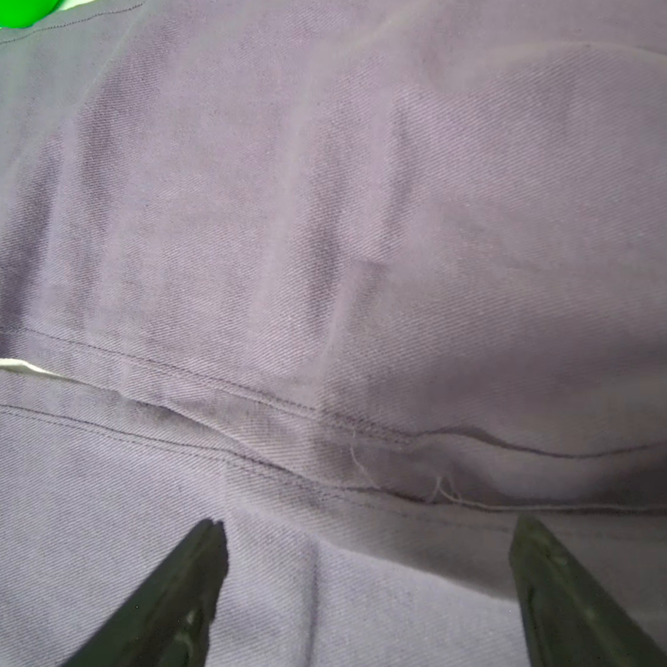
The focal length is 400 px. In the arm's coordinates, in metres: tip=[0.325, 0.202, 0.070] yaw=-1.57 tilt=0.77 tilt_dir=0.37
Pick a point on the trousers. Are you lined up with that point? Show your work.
Trousers: pixel (355, 203)
Where the gripper would land if lowered vertically: (417, 501)
Error right in the picture ≈ -0.024 m
Error up in the picture ≈ 0.109 m
Picture right, in the arm's axes = (cos(yaw), sin(yaw)) = (cos(-1.57), sin(-1.57)) = (0.001, -1.000)
Picture up, in the arm's axes = (-sin(yaw), cos(yaw)) = (1.000, 0.001)
Move = error right × picture right + error up × picture up = -0.024 × (0.001, -1.000) + 0.109 × (1.000, 0.001) = (0.109, 0.024) m
Goal = tip + move = (0.325, 0.202) + (0.109, 0.024) = (0.434, 0.226) m
Distance to move = √(0.109² + 0.024²) = 0.112 m
Lined up (within 0.02 m)? 0.112 ≥ 0.02, so no
